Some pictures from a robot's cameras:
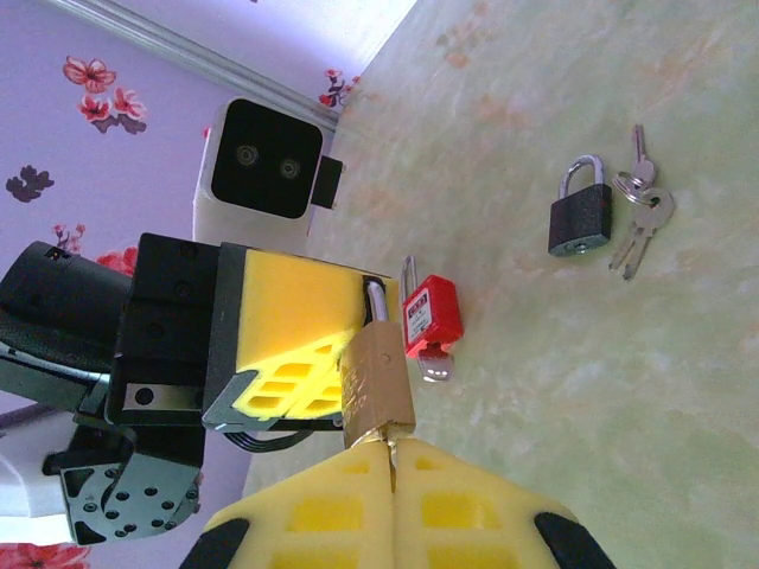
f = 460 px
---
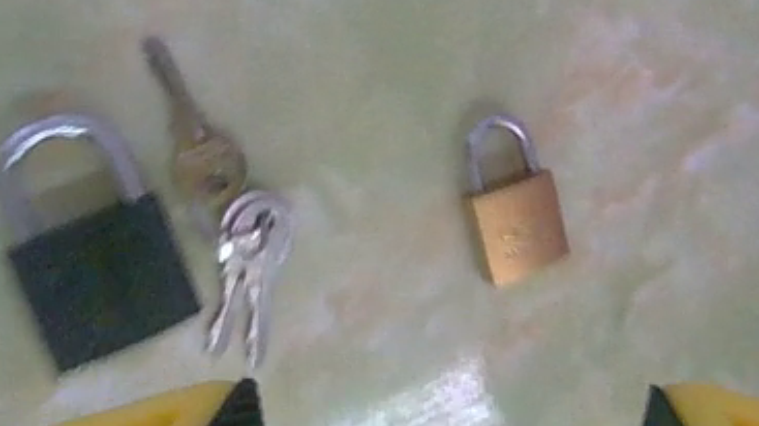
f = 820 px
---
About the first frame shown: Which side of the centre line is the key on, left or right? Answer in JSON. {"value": "right"}
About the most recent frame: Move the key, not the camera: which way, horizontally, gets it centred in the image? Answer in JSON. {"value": "right"}
